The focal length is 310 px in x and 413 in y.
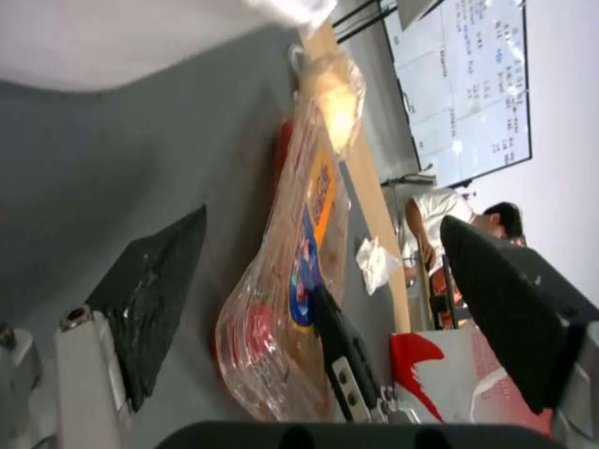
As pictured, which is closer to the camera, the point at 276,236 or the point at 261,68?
the point at 276,236

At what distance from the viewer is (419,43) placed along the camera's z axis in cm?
248.2

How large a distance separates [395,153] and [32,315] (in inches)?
130.26

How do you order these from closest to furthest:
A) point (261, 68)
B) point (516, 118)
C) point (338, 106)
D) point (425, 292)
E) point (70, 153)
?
1. point (70, 153)
2. point (261, 68)
3. point (338, 106)
4. point (425, 292)
5. point (516, 118)

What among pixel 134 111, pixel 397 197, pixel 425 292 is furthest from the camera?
pixel 397 197

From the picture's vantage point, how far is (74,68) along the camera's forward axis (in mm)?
102

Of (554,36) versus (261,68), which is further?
(554,36)

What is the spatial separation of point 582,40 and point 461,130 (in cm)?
90.7

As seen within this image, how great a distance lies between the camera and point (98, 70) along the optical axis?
0.108 metres

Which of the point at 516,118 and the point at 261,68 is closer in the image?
the point at 261,68

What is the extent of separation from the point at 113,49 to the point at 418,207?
206.7 cm

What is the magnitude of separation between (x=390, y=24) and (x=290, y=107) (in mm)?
2521

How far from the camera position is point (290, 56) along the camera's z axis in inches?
12.34

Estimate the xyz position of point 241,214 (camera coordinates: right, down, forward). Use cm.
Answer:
(-3.5, -0.5, 19.1)

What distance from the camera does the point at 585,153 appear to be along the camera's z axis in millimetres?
2704

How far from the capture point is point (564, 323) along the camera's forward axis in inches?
2.74

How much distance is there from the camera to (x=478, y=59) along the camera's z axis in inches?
95.51

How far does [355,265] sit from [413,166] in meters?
3.055

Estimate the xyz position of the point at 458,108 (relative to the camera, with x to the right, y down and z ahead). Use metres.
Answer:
(1.415, -0.775, 2.660)

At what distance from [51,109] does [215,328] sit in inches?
3.69

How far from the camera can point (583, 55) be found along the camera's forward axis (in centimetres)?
234.2

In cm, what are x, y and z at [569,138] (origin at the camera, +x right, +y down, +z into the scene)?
(240.5, -57.5, 266.2)

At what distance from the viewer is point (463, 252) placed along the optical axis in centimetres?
10.9
